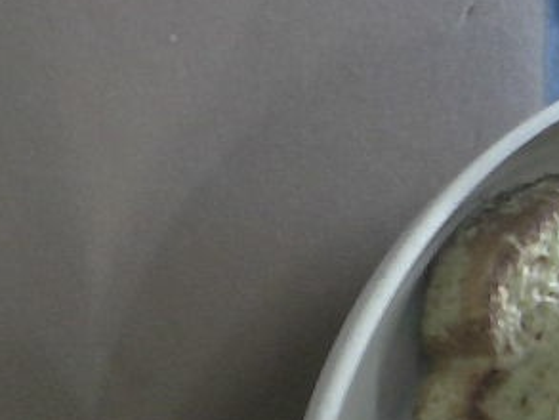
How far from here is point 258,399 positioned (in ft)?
0.605

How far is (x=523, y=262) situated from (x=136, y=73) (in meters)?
0.081

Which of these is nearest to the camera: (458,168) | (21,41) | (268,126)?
(21,41)

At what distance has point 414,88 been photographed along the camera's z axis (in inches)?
7.95

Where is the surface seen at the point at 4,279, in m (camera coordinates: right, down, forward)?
(-0.050, 0.013, 0.160)

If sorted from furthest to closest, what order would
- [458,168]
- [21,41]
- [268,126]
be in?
[458,168], [268,126], [21,41]

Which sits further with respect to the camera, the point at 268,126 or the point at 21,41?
the point at 268,126

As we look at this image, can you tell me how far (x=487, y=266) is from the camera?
16.8 centimetres

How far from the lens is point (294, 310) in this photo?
0.188 meters

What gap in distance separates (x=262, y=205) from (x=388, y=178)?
0.104ft

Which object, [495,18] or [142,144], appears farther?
[495,18]

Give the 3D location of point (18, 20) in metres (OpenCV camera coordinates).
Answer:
(-0.049, -0.035, 0.160)

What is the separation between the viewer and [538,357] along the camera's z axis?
164mm

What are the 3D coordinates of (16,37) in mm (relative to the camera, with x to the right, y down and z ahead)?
(-49, -32, 160)

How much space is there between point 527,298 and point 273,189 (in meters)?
0.054

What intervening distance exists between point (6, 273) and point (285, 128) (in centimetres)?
6.4

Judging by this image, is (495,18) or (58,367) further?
(495,18)

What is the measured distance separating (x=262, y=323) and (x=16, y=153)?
0.061 m

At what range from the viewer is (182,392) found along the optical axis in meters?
0.177

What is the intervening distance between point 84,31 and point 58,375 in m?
0.065

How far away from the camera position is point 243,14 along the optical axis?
0.182 m

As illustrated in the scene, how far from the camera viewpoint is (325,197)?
0.191m

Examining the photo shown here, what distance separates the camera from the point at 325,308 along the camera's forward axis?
19.1 centimetres
